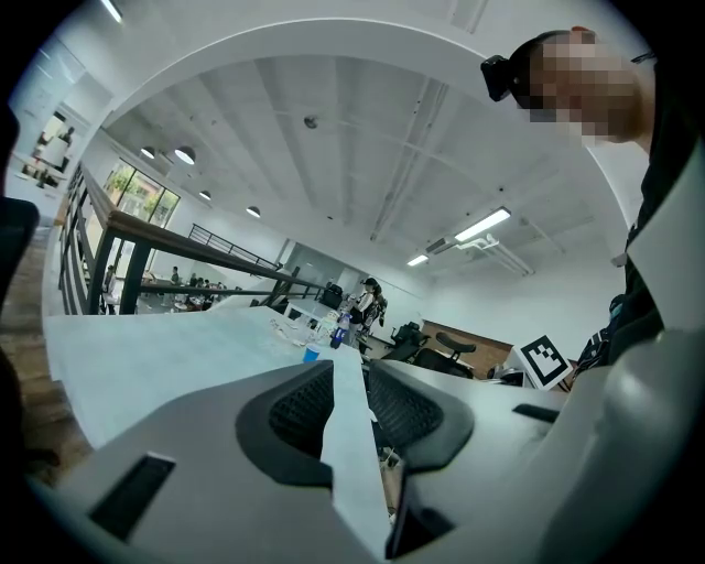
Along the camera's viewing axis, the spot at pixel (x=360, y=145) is 2.63 m out.
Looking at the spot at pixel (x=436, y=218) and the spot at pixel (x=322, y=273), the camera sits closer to the spot at pixel (x=436, y=218).
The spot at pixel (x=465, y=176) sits 2.22 m from the camera.
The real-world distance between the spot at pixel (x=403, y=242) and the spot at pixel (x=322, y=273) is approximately 3.09 m.
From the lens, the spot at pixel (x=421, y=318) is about 6.07 m away.
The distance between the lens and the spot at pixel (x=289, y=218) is 5.79 m.
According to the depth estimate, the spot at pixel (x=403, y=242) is 5.54 m from the camera.
